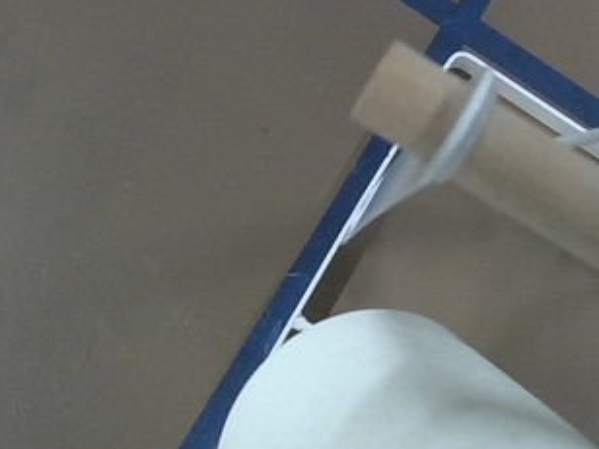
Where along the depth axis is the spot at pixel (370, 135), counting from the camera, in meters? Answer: It's 0.305 meters away.
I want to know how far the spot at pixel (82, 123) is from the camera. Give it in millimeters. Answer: Roughly 304 millimeters from the viewpoint.
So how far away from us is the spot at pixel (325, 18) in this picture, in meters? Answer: That's 0.309 meters.
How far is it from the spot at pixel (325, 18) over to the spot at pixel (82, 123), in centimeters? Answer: Around 8.7 centimeters.
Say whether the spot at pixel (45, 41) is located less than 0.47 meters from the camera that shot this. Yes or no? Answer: yes
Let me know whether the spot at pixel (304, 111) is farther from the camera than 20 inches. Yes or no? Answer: no
